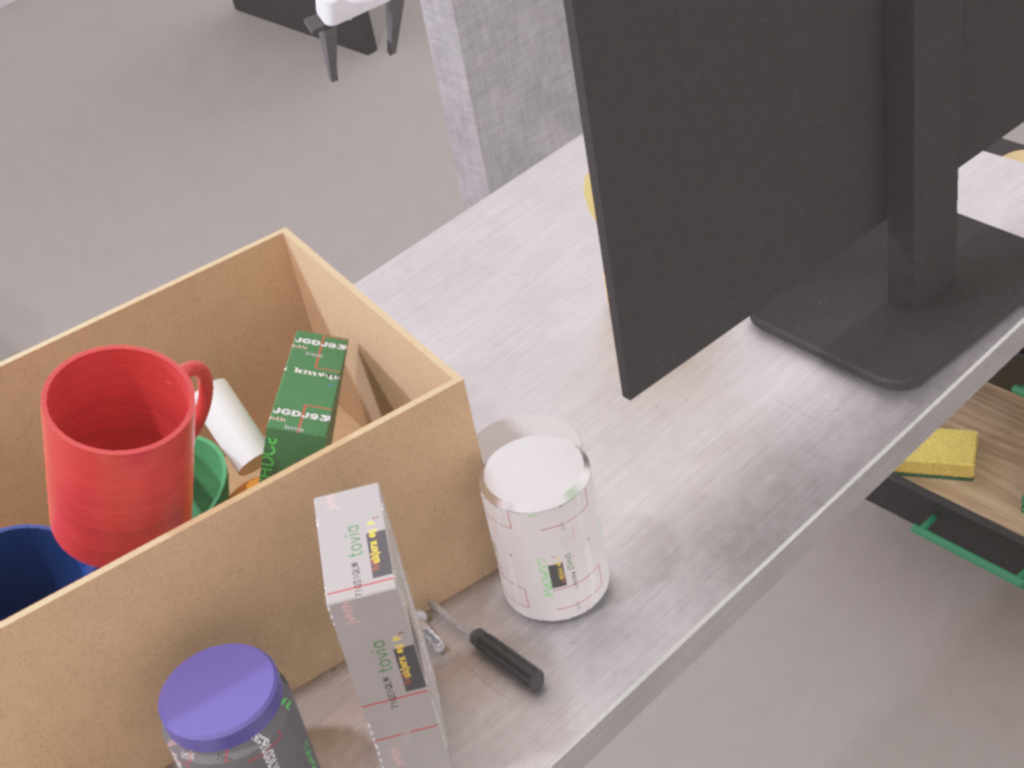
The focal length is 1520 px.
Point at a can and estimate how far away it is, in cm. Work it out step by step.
Pixel: (545, 527)
Endpoints: (527, 437), (563, 619)
Span in pixels = √((563 - 527)² + (619 - 437)²) = 186 px
True span ≈ 12.6 cm
Depth = focal length · true span / span in pixels = 1520 · 12.6 / 186 = 103.0 cm
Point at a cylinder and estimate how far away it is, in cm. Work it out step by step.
Pixel: (234, 429)
Endpoints: (216, 438), (249, 416)
Span in pixels = √((249 - 216)² + (438 - 416)²) = 40 px
True span ≈ 2.8 cm
Depth = focal length · true span / span in pixels = 1520 · 2.8 / 40 = 106.4 cm
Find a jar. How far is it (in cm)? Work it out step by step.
Pixel: (233, 712)
Endpoints: (158, 705), (296, 705)
Span in pixels = 296 - 158 = 138 px
True span ≈ 8.0 cm
Depth = focal length · true span / span in pixels = 1520 · 8.0 / 138 = 88.1 cm
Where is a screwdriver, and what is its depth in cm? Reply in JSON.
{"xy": [497, 650], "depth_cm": 100.3}
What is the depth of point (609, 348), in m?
1.259
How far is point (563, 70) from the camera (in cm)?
223.9
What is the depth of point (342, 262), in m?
2.953
